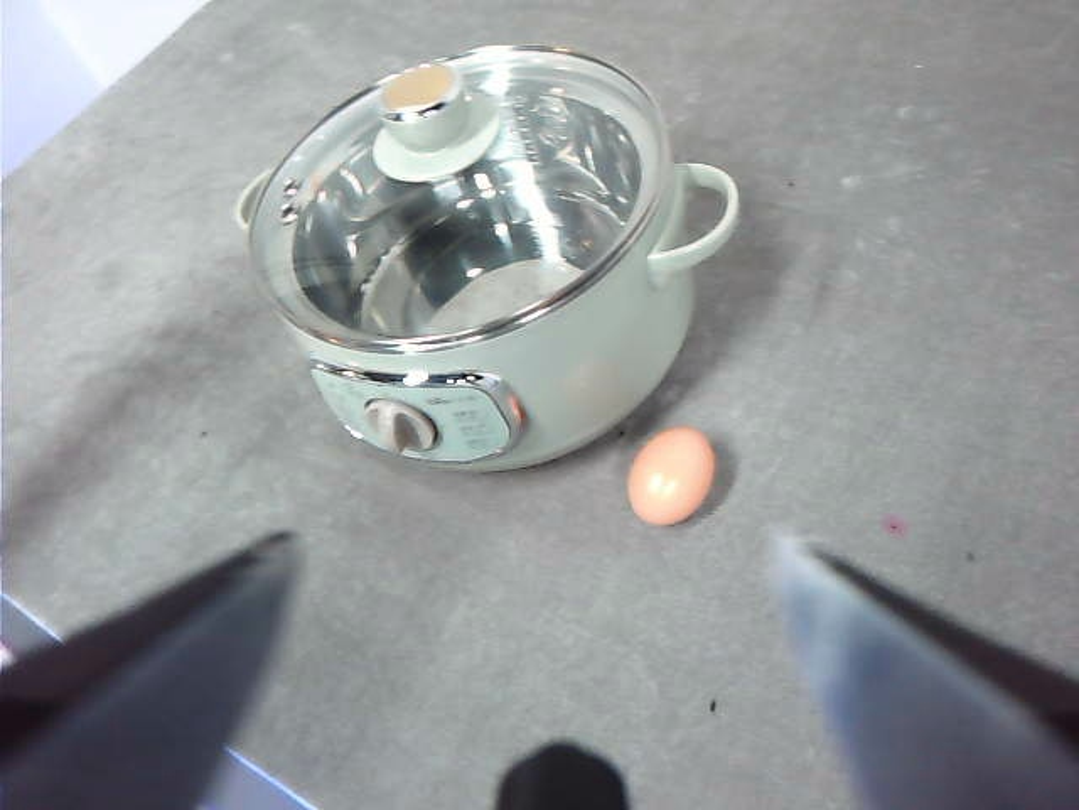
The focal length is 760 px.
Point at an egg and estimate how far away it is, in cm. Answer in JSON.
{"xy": [671, 473], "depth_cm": 40.4}
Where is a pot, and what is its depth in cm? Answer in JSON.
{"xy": [474, 257], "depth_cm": 53.4}
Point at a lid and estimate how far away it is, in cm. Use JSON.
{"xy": [402, 176], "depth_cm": 38.8}
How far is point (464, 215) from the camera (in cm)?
51.7
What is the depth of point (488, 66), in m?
0.462
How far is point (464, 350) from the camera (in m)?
0.360
